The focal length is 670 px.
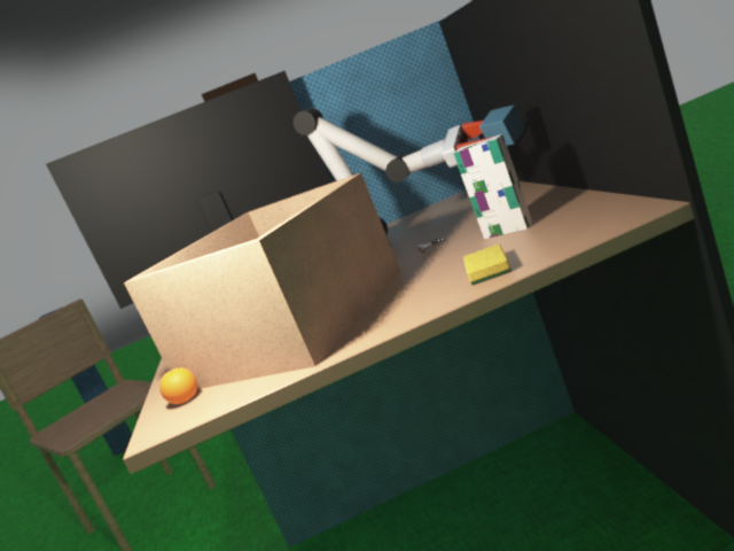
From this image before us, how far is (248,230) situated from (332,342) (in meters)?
0.449

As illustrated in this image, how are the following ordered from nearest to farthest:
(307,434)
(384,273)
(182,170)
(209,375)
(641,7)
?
1. (641,7)
2. (209,375)
3. (384,273)
4. (182,170)
5. (307,434)

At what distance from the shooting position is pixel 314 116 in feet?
5.058

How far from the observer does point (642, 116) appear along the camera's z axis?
112.8 cm

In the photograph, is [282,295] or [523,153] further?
[523,153]

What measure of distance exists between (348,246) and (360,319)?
0.140m

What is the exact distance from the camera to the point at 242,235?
56.67 inches

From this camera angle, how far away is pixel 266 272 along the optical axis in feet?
3.368

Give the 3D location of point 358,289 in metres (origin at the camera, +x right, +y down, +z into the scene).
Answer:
(-0.016, 0.026, 1.232)

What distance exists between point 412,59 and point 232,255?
105.6 centimetres

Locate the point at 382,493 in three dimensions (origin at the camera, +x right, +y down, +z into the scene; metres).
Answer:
(0.048, 0.678, 2.093)

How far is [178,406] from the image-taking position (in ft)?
3.729

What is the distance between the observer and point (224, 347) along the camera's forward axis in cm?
112.1

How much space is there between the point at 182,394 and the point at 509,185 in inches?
28.29

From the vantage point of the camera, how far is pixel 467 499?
6.399 feet

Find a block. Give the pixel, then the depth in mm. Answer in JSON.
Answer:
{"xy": [504, 124], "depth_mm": 1407}

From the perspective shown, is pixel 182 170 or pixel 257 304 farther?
pixel 182 170

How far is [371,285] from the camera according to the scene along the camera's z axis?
127.6 cm

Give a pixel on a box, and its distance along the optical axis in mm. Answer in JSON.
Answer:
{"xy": [493, 187], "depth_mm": 1323}

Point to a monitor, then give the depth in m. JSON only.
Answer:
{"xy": [186, 177], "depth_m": 1.664}

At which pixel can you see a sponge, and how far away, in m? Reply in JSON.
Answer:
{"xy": [486, 264], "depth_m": 1.130}
